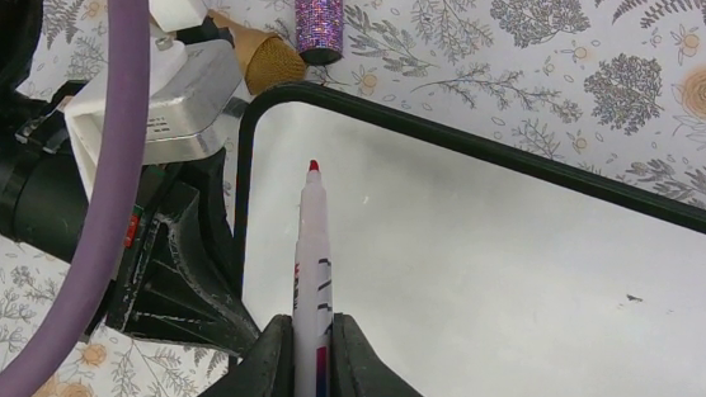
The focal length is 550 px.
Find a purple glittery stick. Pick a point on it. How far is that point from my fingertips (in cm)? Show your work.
Where the fingertips would meet: at (312, 327), depth ≈ 14.9 cm
Purple glittery stick: at (323, 9), depth ≈ 42.2 cm
Forward = object depth − fingertip depth = 42.2 − 14.9 = 27.3 cm
Right of the fingertips ≈ 0.7 cm
Down from the fingertips ≈ -21.2 cm
Distance = √(forward² + right² + down²) = √(27.3² + 0.7² + (-21.2)²) = 34.6 cm
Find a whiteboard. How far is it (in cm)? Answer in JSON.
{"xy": [674, 303], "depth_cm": 18.4}
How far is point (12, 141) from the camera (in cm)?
22.7
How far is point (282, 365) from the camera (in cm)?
10.8
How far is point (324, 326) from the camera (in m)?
0.13
